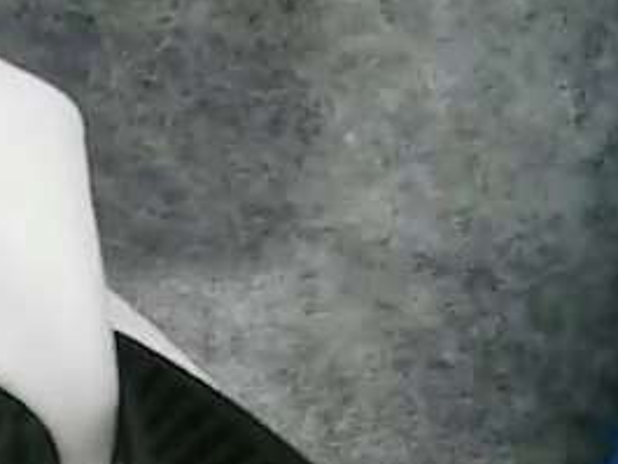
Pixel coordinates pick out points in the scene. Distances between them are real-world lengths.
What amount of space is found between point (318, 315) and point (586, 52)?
0.068 meters

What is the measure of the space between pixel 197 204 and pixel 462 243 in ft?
0.164

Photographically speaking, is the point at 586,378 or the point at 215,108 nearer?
the point at 215,108

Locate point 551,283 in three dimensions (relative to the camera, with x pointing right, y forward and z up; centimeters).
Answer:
(4.5, 20.7, -0.9)

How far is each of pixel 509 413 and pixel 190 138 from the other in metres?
0.088

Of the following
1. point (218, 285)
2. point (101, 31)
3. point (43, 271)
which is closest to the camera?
point (43, 271)

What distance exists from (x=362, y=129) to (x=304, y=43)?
0.77 inches

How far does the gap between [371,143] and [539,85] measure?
1.18 inches

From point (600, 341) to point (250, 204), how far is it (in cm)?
7.4

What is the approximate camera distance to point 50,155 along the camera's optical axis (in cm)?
13.5

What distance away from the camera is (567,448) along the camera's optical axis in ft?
0.744

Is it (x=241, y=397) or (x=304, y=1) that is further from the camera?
(x=241, y=397)

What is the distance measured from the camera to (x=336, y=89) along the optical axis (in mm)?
184

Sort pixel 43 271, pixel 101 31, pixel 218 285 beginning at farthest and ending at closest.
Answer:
pixel 218 285 → pixel 101 31 → pixel 43 271

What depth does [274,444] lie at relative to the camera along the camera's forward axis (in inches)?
4.38

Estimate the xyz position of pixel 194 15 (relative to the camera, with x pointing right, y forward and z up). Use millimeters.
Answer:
(-19, 175, 37)

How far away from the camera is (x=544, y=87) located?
0.618ft

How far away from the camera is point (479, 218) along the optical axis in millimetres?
199

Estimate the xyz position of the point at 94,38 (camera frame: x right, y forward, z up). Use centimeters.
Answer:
(-3.6, 17.5, 3.3)

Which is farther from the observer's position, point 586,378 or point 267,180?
point 586,378

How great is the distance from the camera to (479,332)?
0.693ft

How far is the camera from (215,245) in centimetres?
19.7

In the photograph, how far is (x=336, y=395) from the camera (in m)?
0.215
